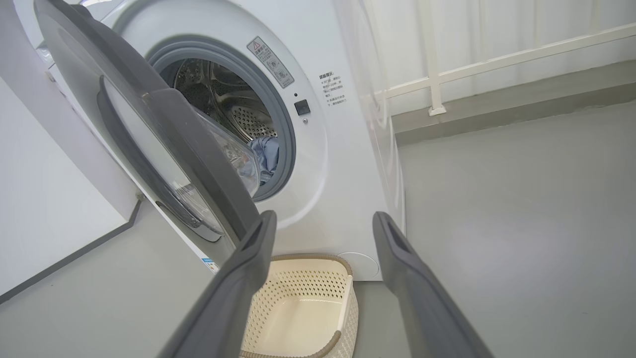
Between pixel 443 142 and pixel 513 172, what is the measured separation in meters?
0.361

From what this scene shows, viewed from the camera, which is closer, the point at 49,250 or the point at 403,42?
the point at 403,42

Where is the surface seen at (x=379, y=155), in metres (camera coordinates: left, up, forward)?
(-0.120, 0.079, 0.455)

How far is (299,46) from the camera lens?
340 mm

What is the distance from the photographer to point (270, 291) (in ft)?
2.201

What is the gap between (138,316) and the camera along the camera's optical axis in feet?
2.812

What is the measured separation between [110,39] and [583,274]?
84.4 cm

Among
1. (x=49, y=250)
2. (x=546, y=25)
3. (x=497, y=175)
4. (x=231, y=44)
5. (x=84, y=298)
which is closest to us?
(x=231, y=44)

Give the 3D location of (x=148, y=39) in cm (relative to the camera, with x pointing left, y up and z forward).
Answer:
(28.4, 27.0, 40.5)

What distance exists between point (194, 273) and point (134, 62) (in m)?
0.907

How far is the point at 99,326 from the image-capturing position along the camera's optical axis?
0.885 m

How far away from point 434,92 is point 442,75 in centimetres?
7.9

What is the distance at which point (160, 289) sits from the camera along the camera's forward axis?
3.099 ft

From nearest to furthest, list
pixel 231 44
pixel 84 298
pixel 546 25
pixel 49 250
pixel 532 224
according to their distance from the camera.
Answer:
pixel 231 44
pixel 532 224
pixel 546 25
pixel 84 298
pixel 49 250

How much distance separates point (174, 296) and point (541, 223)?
116.8 cm

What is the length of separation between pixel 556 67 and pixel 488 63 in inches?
12.39

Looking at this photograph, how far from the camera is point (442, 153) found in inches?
40.75

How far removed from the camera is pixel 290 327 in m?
0.622

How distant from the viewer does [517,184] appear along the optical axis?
738 mm

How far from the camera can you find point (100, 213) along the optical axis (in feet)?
5.244

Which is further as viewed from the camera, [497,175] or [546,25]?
[546,25]

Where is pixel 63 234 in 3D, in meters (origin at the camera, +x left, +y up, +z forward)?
(1.597, -0.235, 1.490)

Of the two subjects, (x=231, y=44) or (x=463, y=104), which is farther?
(x=463, y=104)
